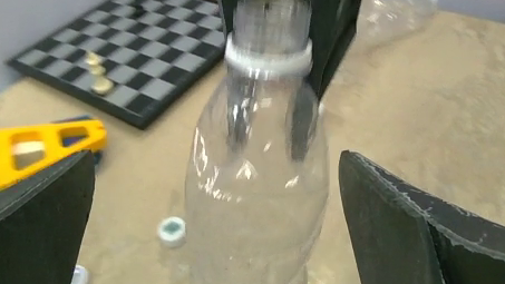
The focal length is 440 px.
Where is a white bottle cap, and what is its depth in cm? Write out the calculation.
Pixel: (171, 229)
Opposite edges: (171, 216), (171, 247)
Size in the image = 247 − 216 = 31 px
Actual size ≈ 3.2 cm
Depth = focal length × actual size ÷ size in the image = 440 × 3.2 ÷ 31 = 45.4 cm
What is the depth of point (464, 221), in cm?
8.6
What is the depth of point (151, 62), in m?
0.67
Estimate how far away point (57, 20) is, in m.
0.77
